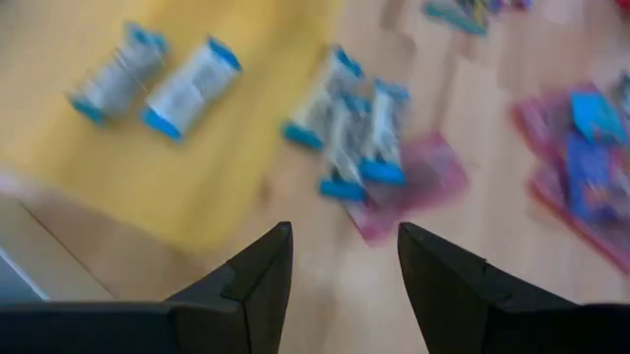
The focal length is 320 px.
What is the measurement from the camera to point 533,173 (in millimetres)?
284

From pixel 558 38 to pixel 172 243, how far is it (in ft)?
1.416

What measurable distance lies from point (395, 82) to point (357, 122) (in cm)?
6.6

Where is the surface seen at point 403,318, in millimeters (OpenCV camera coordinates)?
(62, 101, 231)

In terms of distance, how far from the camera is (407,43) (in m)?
0.312

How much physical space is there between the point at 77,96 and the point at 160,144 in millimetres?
66

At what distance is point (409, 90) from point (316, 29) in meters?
0.106

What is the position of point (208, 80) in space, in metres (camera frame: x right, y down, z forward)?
(-0.088, -0.080, 0.255)

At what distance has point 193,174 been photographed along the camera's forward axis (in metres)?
0.243

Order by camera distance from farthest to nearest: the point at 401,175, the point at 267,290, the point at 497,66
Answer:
the point at 497,66 > the point at 401,175 > the point at 267,290

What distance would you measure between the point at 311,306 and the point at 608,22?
45.3 centimetres

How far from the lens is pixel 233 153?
0.252 metres

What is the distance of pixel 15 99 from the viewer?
0.776 feet

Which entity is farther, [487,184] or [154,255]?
[487,184]

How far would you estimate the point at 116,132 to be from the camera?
0.803 ft

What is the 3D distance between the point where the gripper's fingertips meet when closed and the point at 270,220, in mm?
139

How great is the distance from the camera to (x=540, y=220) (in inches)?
10.67

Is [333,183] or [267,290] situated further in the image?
[333,183]

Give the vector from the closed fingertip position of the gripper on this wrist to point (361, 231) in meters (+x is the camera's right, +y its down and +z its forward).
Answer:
(0.024, 0.021, 0.137)

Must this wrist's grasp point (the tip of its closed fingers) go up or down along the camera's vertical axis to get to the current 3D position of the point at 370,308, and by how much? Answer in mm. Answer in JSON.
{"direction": "down", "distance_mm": 74}

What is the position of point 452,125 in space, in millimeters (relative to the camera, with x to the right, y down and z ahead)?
(122, -50, 289)

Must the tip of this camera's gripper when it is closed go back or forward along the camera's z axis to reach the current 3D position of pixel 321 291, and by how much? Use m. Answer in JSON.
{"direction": "forward", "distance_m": 0.120}

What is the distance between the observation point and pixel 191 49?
27.7cm

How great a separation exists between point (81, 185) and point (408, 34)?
0.313 metres

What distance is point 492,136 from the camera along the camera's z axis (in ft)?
0.956

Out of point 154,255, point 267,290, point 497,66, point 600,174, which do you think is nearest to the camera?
point 267,290
